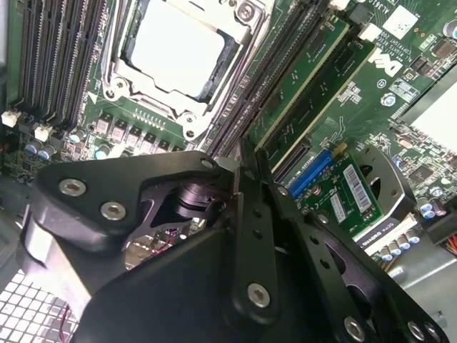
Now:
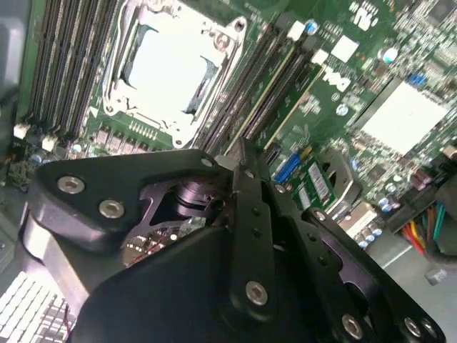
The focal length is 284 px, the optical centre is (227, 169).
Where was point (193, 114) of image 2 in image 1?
[207, 102]
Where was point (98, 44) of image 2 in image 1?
[93, 16]
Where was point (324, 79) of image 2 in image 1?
[370, 61]
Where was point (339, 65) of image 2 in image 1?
[391, 43]
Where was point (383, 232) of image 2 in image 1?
[420, 240]
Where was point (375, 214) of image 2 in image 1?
[414, 222]
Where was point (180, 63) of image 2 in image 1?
[192, 39]
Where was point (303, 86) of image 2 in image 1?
[347, 69]
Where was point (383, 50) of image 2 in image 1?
[451, 24]
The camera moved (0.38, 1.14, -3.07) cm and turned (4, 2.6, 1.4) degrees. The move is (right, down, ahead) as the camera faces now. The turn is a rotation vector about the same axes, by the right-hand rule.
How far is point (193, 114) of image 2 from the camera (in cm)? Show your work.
Match in image 1: (207, 102)
Lens distortion: small
Corrected for the turn = (207, 102) rotated by (-4, -2.6, -1.4) degrees = (193, 123)
Shift in y = 123 - 114 = 9 px, too small to triangulate
Depth by eye ≈ 20.6 cm
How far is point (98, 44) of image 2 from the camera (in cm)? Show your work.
Match in image 1: (93, 16)
Lens distortion: small
Corrected for the turn = (93, 16) rotated by (-4, -2.6, -1.4) degrees = (78, 41)
Shift in x = 78 - 98 = -20 px
Pixels from centre = 78 - 227 = -149 px
Depth = (focal length * move right - pixels from centre * move ahead) / shift = (284 * 0.38 - (-149) * (-3.07)) / (-20) = (107.92 - 457.43) / (-20) = -349.51 / (-20) = 17.5 cm
